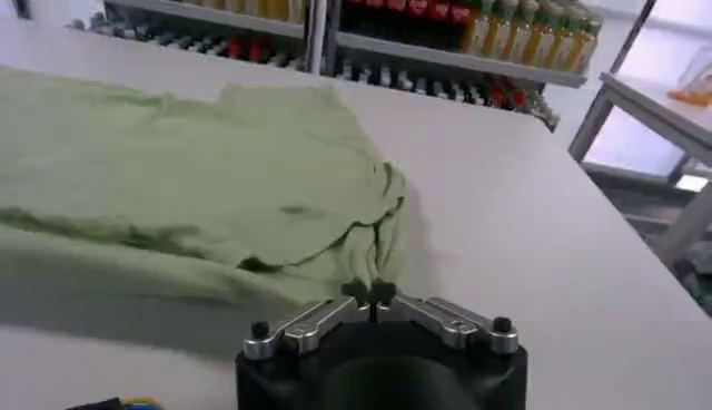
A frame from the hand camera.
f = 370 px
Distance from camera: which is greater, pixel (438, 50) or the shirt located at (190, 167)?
pixel (438, 50)

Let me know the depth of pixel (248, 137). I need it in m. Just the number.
0.425

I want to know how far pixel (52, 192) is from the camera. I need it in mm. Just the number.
298

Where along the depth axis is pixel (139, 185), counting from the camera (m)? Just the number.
0.325

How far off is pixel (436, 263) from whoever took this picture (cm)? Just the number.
31.4

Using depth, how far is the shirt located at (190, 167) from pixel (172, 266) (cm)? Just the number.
16.1

